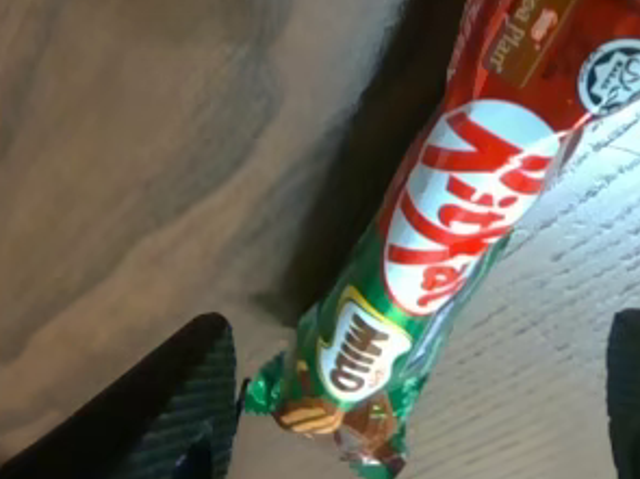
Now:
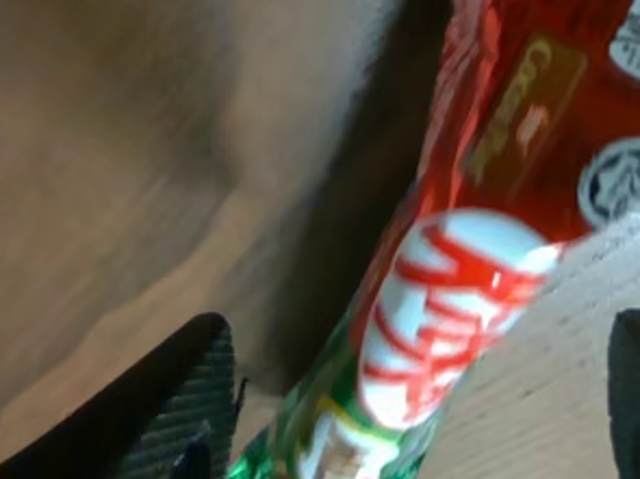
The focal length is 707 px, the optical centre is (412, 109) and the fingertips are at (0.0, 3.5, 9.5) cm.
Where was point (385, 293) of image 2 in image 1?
[411, 181]
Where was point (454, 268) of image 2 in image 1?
[473, 151]
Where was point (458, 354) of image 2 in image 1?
[472, 237]
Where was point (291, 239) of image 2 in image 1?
[321, 167]
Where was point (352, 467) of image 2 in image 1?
[370, 350]
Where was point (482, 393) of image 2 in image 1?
[481, 329]
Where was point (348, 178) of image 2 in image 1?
[376, 110]
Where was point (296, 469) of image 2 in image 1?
[317, 361]
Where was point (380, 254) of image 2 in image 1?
[404, 164]
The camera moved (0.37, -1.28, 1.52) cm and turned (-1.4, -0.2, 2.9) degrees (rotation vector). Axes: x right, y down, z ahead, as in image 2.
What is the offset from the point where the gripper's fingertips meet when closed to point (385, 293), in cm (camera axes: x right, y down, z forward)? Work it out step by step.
In image 1: (411, 181)
Lens distortion: small
Without the rotation = (411, 181) rotated by (1.4, 0.2, -2.9) degrees = (417, 163)
Shift in y = 163 - 293 = -130 px
Pixels from centre = 163 - 109 = 54 px
Depth = (focal length * move down - pixels from centre * move ahead) / shift = (707 * (-1.28) - 54 * 1.52) / (-130) = (-904.96 - 82.08) / (-130) = -987.04 / (-130) = 7.6 cm
Right of the camera = (x - centre x) * depth / focal length = (385 - 412) * 7.6 / 707 = -0.3 cm
Down from the camera = (y - centre y) * depth / focal length = (293 - 109) * 7.6 / 707 = 2.0 cm
From the fingertips = (right, down, depth) - fingertips = (-0.3, 2.0, 7.6) - (0.0, 3.5, 9.5) = (-0.3, -1.5, -1.9) cm
Would the fingertips close on that exact spot? no
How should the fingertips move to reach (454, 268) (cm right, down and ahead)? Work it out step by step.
In image 1: (473, 151)
Lens distortion: small
Without the rotation = (473, 151) rotated by (1.4, 0.2, -2.9) degrees = (477, 131)
Shift in y = 131 - 268 = -137 px
Pixels from centre = 131 - 109 = 22 px
Depth = (focal length * move down - pixels from centre * move ahead) / shift = (707 * (-1.28) - 22 * 1.52) / (-137) = (-904.96 - 33.44) / (-137) = -938.4 / (-137) = 6.8 cm
Right of the camera = (x - centre x) * depth / focal length = (454 - 412) * 6.8 / 707 = 0.4 cm
Down from the camera = (y - centre y) * depth / focal length = (268 - 109) * 6.8 / 707 = 1.5 cm
From the fingertips = (right, down, depth) - fingertips = (0.4, 1.5, 6.8) - (0.0, 3.5, 9.5) = (0.4, -2.0, -2.7) cm
Would the fingertips close on that exact spot? no
